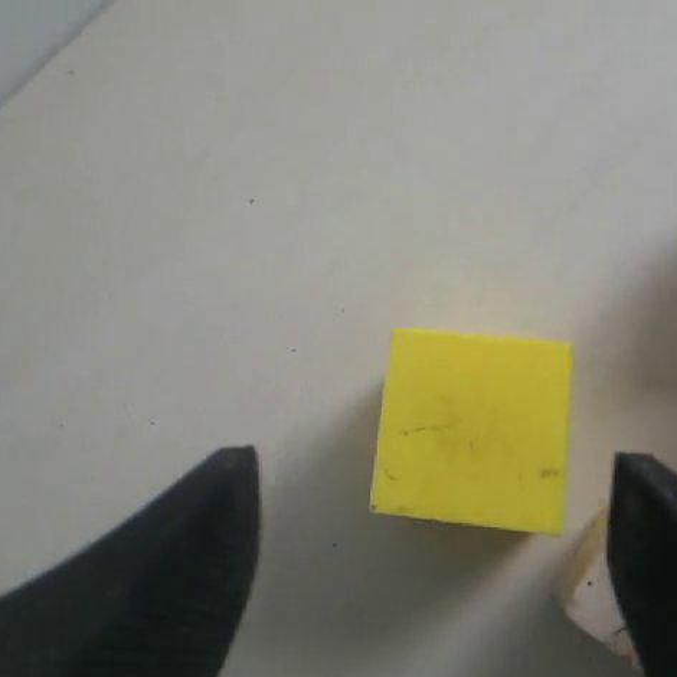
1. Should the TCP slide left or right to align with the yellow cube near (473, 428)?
Right, no doubt.
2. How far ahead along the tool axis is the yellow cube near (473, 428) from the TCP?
Approximately 10 centimetres.
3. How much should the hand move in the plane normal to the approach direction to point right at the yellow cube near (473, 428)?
Move the gripper 1 centimetre to the right and 4 centimetres down.
